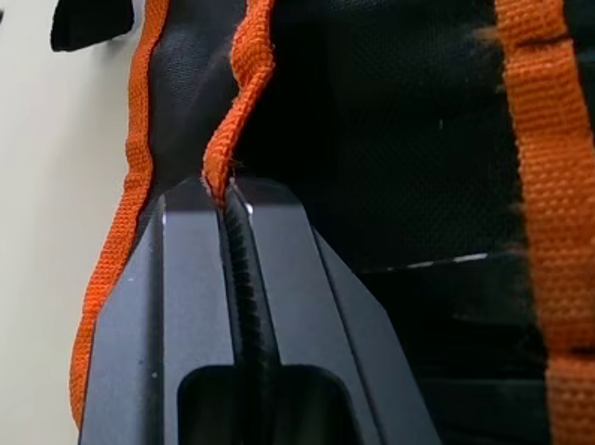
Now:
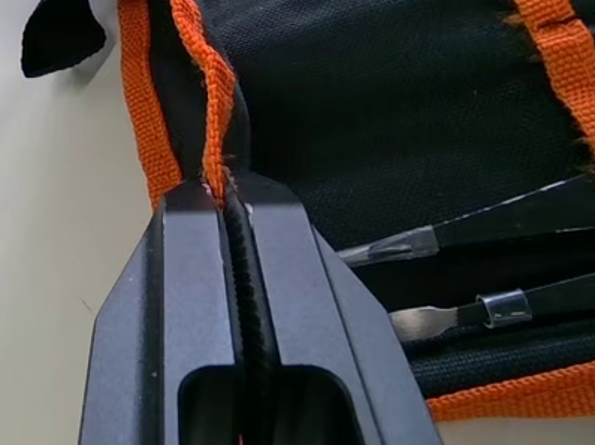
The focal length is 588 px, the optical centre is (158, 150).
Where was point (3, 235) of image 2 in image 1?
out of view
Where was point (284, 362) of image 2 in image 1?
on the gripper
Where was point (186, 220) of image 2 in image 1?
on the gripper
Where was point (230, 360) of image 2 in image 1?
on the gripper
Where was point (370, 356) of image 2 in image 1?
on the gripper
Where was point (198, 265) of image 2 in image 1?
on the gripper
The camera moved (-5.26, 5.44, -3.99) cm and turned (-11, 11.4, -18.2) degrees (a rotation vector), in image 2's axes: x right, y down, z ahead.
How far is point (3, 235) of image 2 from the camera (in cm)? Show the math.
Match in image 1: out of view, so can't triangulate
Depth by eye ≈ 17.0 cm
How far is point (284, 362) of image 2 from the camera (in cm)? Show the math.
Match in image 1: it moves with the camera, so can't triangulate
Depth by eye ≈ 5.8 cm
